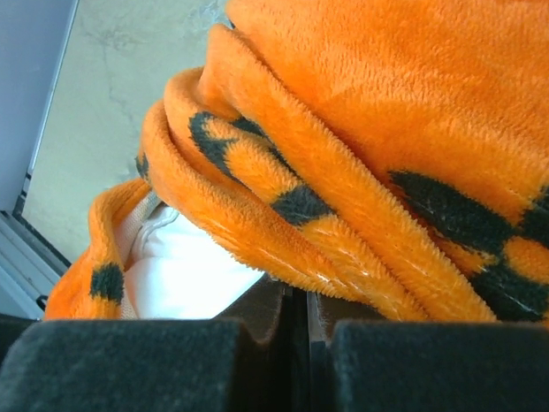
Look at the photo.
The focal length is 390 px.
[request] From this vantage point, how far off is pixel (x=483, y=158)?
1) 7cm 2) 4cm
[reply] 1
[request] What's farther from the viewpoint: pixel (x=330, y=121) or pixel (x=28, y=184)?
1) pixel (x=28, y=184) 2) pixel (x=330, y=121)
[reply] 1
[request] From the camera, how far is pixel (x=381, y=63)?
1) 8cm 2) 11cm
[reply] 1
[request] From the camera's point of view, which is nearer: pixel (x=349, y=82) or pixel (x=182, y=303)?
1) pixel (x=349, y=82) 2) pixel (x=182, y=303)
[reply] 1
[request] Tell me if pixel (x=400, y=52) is beyond 6cm from the camera.
1) No 2) Yes
[reply] 2
